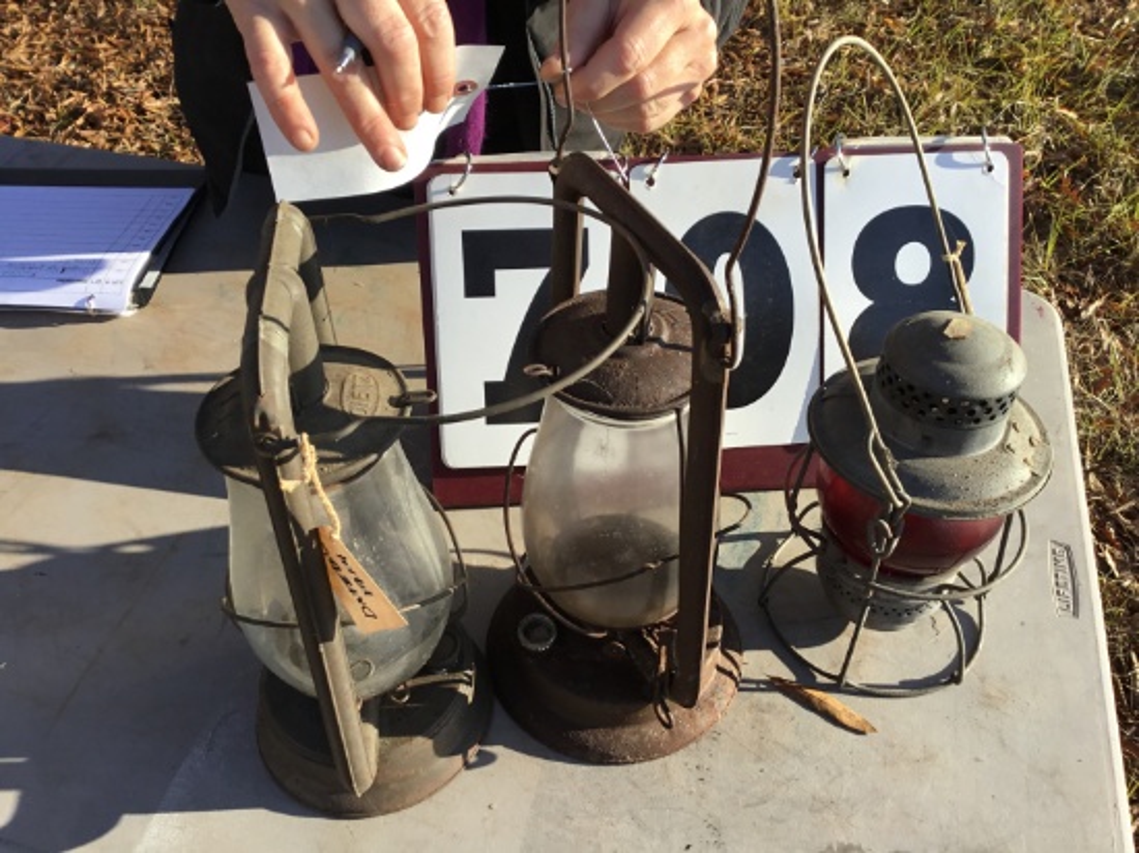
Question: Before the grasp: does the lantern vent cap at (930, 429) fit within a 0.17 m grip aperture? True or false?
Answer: True

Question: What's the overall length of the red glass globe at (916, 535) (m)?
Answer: 0.099 m

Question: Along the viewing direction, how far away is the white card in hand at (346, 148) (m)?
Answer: 1.145 m

